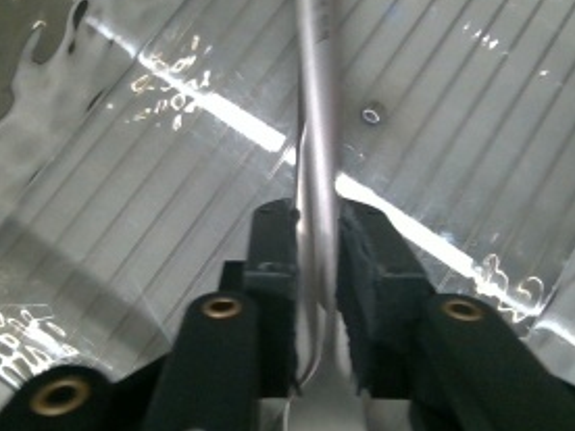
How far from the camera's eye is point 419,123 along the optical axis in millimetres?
147

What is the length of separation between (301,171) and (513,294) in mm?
74

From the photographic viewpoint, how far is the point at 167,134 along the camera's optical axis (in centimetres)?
14.1

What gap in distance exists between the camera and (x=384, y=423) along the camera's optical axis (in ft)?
0.361

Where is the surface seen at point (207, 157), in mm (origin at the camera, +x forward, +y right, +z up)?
(140, -25, 18)

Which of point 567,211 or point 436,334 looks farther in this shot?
point 567,211

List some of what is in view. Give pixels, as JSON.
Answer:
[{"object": "silver metal utensil", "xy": [313, 78]}]

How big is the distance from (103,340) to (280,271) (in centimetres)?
8.3

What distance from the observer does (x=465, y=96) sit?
0.149 m

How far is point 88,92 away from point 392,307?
112 mm

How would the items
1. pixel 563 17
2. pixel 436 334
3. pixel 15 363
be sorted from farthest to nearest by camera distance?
1. pixel 563 17
2. pixel 15 363
3. pixel 436 334

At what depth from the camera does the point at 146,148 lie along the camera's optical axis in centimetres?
14.0

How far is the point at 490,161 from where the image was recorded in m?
0.146

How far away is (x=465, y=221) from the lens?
142 millimetres

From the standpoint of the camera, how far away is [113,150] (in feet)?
0.460

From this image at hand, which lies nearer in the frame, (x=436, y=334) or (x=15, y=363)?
(x=436, y=334)

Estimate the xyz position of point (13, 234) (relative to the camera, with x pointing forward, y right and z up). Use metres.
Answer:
(0.136, -0.084, -0.006)
